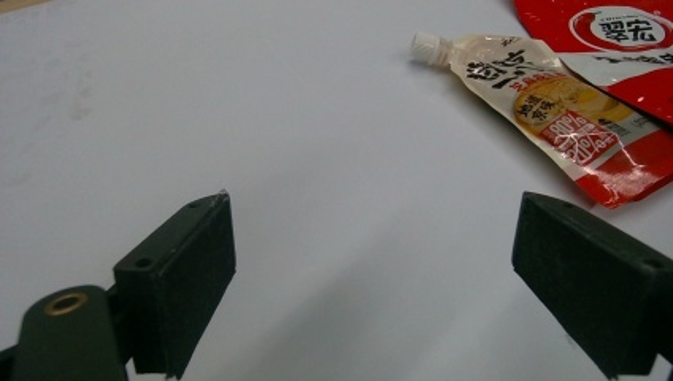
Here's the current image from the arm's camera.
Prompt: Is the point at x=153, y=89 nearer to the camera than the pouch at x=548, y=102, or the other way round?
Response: The pouch at x=548, y=102 is nearer the lens.

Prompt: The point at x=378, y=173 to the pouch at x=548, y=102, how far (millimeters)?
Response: Roughly 109 millimeters in a straight line.

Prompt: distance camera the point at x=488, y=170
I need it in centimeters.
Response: I'd estimate 19 centimeters.

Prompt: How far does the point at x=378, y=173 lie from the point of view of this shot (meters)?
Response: Approximately 0.19 meters.

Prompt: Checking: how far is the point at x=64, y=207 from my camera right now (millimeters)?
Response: Around 178 millimeters.

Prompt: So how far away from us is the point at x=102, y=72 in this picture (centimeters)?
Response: About 25 centimeters.

